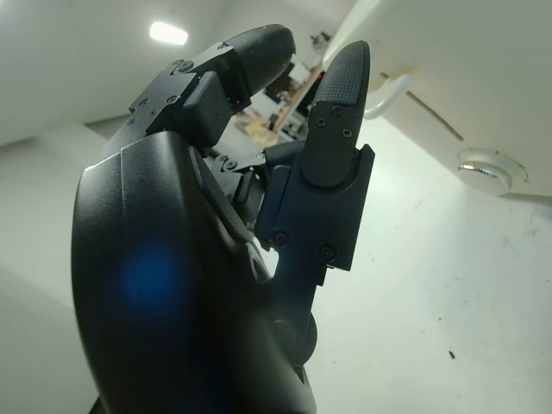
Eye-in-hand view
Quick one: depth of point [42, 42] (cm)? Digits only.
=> 176.9
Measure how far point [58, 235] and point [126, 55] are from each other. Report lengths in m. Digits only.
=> 1.725
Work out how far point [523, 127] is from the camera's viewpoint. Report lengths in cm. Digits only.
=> 12.1
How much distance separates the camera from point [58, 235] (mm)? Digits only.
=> 2069
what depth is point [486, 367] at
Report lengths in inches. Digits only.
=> 5.5
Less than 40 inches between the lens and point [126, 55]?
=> No.
